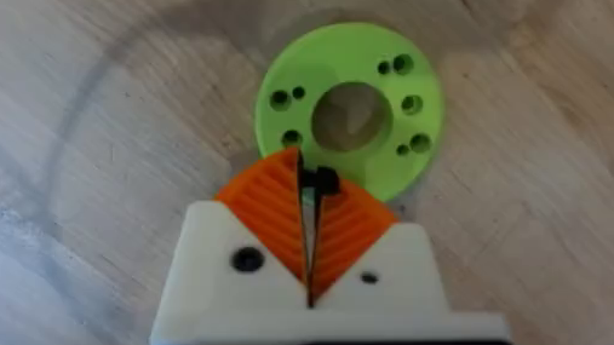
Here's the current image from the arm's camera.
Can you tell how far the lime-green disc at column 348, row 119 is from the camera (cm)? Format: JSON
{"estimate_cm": 21.7}
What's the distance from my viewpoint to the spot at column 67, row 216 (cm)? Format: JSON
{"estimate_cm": 22.2}
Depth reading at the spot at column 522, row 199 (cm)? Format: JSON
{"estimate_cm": 24.6}
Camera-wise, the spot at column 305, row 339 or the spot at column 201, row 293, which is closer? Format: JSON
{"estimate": "spot at column 305, row 339"}
